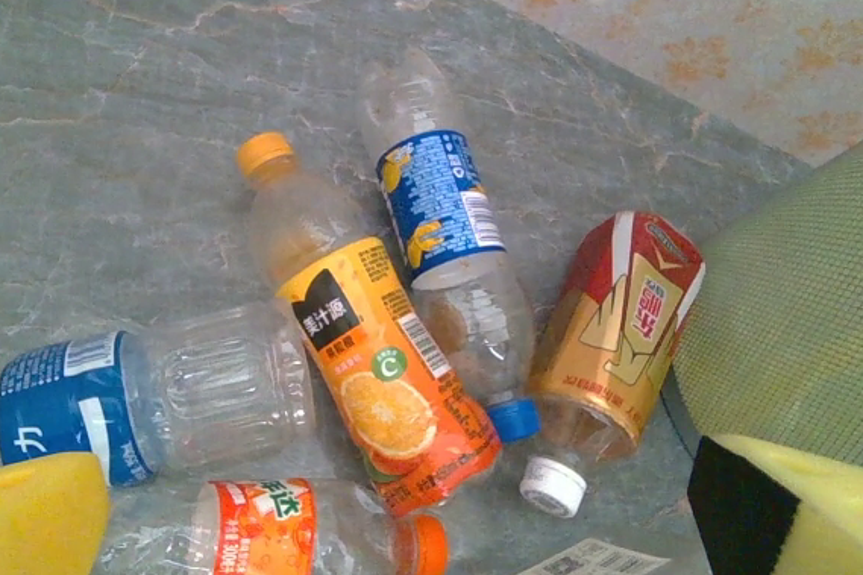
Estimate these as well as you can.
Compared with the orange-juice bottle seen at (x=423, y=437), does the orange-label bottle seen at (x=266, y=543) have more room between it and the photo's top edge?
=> Yes
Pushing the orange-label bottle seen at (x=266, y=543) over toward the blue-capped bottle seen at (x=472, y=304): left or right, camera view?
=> Right
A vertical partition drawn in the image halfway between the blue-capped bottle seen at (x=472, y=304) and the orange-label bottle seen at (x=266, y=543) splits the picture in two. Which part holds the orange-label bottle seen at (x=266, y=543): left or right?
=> Left
